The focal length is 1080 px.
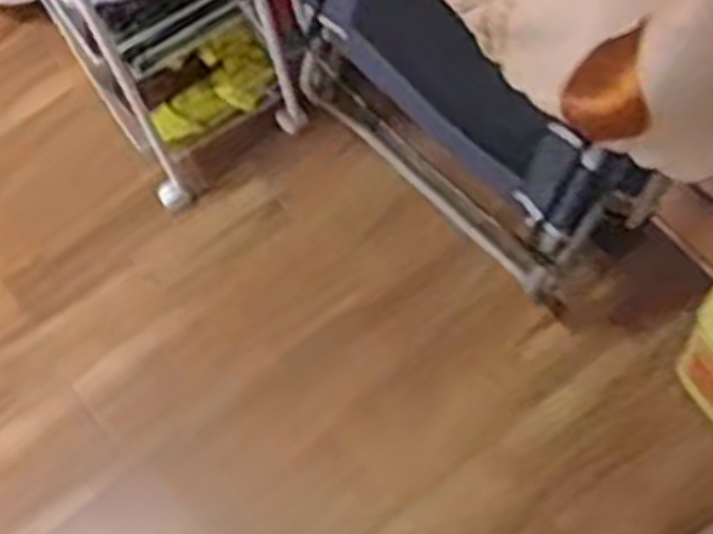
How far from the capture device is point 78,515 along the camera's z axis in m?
1.428

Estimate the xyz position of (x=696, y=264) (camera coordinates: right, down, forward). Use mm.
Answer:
(467, -4, 1502)

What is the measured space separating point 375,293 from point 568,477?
359 millimetres

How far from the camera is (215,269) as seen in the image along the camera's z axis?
5.101 feet

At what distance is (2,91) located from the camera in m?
1.723

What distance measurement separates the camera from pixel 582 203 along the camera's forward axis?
4.036 feet

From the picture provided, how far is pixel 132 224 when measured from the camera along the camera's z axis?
1598 mm

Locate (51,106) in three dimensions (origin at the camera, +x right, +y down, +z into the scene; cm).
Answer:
(-48.2, -25.3, 169.5)

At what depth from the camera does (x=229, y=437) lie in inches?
61.05

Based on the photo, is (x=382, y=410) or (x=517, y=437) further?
(x=382, y=410)

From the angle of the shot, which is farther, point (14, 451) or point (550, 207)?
point (14, 451)

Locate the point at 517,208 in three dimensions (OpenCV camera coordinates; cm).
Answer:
(19.0, -6.8, 128.0)

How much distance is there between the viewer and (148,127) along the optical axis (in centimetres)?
146.4

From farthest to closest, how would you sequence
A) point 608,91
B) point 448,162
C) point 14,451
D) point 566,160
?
point 14,451
point 448,162
point 566,160
point 608,91

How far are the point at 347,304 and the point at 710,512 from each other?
547 millimetres

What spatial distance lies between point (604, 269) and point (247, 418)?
54.6cm

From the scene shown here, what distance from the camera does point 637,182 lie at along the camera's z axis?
110.3cm

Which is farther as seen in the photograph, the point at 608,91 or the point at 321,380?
the point at 321,380

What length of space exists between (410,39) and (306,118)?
38.9cm

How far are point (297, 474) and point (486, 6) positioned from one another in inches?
30.46

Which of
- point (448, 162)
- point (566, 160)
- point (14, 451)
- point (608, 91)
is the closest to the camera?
point (608, 91)

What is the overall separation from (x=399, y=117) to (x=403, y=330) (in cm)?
32.4

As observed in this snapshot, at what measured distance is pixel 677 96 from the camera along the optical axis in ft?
2.974
